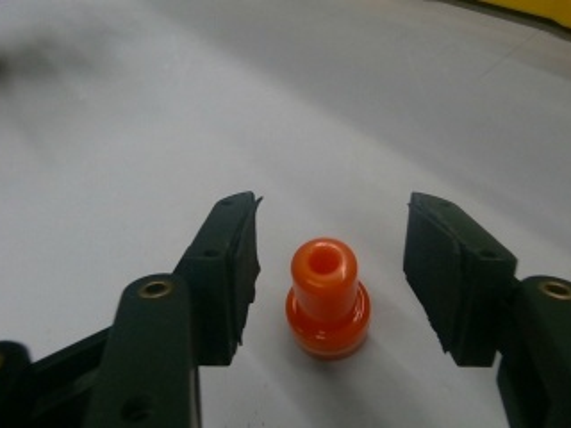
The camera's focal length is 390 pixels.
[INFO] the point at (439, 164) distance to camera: 7 inches
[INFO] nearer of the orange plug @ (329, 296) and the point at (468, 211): the orange plug @ (329, 296)
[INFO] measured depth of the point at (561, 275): 5 inches
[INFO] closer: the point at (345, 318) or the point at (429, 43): the point at (345, 318)
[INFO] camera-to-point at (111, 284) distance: 6 inches
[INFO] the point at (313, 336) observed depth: 5 inches
